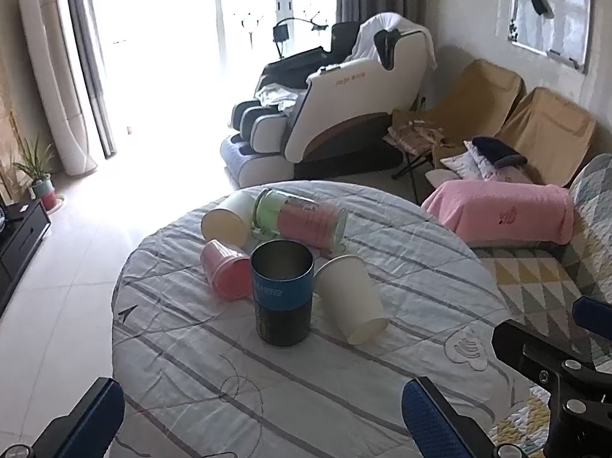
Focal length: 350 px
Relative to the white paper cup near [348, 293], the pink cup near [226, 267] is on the left in the image.
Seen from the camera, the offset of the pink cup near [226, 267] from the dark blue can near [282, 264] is 6.6 cm left, 0.1 cm down and 5.2 cm forward.
